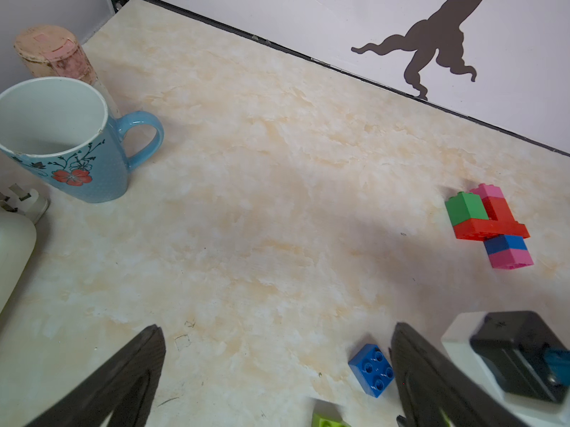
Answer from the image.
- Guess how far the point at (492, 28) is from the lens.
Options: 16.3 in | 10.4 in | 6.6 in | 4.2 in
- 16.3 in
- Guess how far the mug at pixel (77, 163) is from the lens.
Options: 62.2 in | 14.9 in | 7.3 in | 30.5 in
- 7.3 in
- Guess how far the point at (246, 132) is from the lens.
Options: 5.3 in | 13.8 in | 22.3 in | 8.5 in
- 13.8 in
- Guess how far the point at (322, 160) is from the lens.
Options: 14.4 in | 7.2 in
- 14.4 in
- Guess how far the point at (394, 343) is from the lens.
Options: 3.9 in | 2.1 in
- 3.9 in
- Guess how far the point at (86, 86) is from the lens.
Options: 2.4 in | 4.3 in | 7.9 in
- 7.9 in
